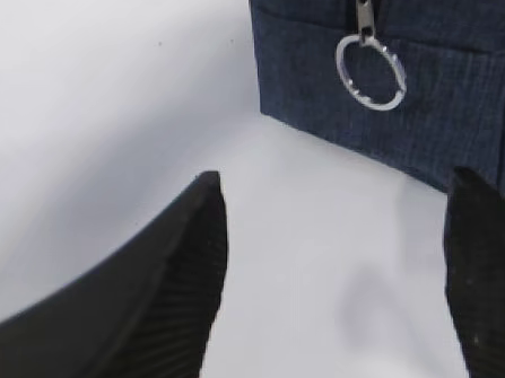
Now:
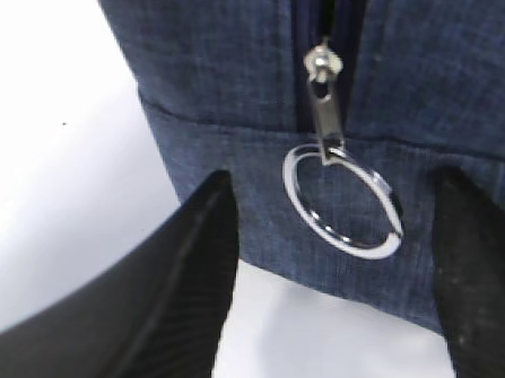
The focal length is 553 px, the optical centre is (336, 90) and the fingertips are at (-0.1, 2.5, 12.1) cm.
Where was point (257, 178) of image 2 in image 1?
[317, 60]
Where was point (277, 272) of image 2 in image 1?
[323, 137]
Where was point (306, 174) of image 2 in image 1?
[349, 58]
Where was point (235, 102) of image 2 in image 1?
[310, 7]
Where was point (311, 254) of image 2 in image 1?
[347, 120]
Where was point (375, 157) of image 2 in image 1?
[393, 48]
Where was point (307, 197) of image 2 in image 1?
[348, 75]
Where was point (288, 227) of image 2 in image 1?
[334, 99]
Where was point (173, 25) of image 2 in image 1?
out of view
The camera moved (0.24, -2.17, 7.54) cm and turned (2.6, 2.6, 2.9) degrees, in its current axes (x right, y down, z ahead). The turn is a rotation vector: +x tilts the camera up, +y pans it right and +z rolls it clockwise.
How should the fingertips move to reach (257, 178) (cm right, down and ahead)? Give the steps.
Match in image 1: (317, 60)
Lens distortion: small
Corrected for the turn = (317, 60) rotated by (-2.6, -2.6, -2.9) degrees = (291, 87)
Disparity in y = 87 - 178 = -91 px
Pixels from centre = 87 - 90 = -3 px
Depth = (focal length × move down - pixels from centre × move ahead) / disparity = (553 × (-2.17) - (-3) × 7.54) / (-91) = (-1200.01 - (-22.62)) / (-91) = -1177.39 / (-91) = 12.9 cm
Right of the camera = (x - centre x) × depth / focal length = (257 - 336) × 12.9 / 553 = -1.8 cm
Down from the camera = (y - centre y) × depth / focal length = (178 - 90) × 12.9 / 553 = 2.1 cm
Offset = (right, down, depth) - fingertips = (-1.8, 2.1, 12.9) - (-0.1, 2.5, 12.1) = (-1.7, -0.4, 0.8) cm
Would the fingertips close on that exact spot? maybe
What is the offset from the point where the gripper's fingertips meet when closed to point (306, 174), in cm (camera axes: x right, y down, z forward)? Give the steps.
Match in image 1: (349, 58)
Lens distortion: small
Corrected for the turn = (349, 58) rotated by (-2.6, -2.6, -2.9) degrees = (323, 83)
Disparity in y = 83 - 174 = -91 px
Pixels from centre = 83 - 90 = -7 px
Depth = (focal length × move down - pixels from centre × move ahead) / disparity = (553 × (-2.17) - (-7) × 7.54) / (-91) = (-1200.01 - (-52.78)) / (-91) = -1147.23 / (-91) = 12.6 cm
Right of the camera = (x - centre x) × depth / focal length = (306 - 336) × 12.6 / 553 = -0.7 cm
Down from the camera = (y - centre y) × depth / focal length = (174 - 90) × 12.6 / 553 = 1.9 cm
Offset = (right, down, depth) - fingertips = (-0.7, 1.9, 12.6) - (-0.1, 2.5, 12.1) = (-0.6, -0.6, 0.5) cm
Would the fingertips close on that exact spot? maybe
